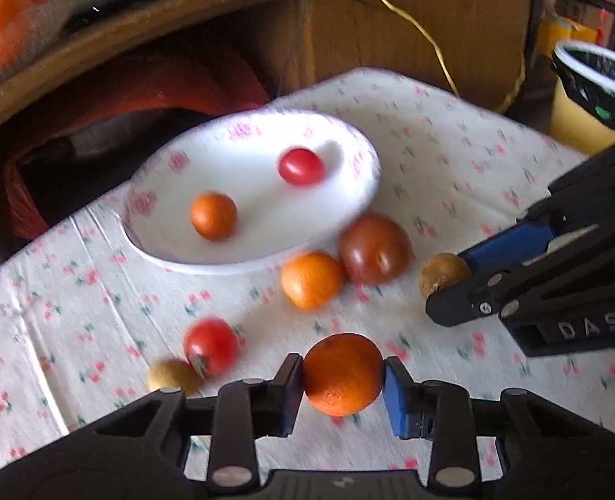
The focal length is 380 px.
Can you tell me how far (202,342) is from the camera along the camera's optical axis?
0.174m

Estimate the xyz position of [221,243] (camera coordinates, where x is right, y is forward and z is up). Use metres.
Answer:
(-0.055, 0.240, 0.004)

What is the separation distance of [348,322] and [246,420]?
0.418ft

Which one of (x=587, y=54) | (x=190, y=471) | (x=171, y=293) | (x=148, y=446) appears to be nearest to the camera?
(x=148, y=446)

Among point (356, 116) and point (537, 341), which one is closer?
point (537, 341)

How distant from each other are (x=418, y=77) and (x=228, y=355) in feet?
1.464

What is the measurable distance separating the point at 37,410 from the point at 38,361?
3.5cm

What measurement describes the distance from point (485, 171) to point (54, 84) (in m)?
0.364

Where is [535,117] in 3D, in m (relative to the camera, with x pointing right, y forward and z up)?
(0.464, 0.654, 0.286)

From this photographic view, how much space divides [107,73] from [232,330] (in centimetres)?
36.6

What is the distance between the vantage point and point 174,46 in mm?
417

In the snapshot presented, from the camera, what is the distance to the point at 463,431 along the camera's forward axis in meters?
0.070

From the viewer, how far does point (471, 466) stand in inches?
2.26

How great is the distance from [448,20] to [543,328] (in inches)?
19.25

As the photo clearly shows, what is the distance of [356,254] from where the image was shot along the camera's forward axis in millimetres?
198

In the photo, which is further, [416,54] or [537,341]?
[416,54]

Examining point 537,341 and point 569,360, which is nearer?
point 537,341

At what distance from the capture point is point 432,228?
0.797ft

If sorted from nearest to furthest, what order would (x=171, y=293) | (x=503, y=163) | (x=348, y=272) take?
(x=348, y=272), (x=171, y=293), (x=503, y=163)

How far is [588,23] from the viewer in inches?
31.20

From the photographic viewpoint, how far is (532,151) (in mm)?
291

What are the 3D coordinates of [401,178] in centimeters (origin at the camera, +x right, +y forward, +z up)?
(7.1, 28.3, 5.5)

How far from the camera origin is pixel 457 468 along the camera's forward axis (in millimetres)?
58
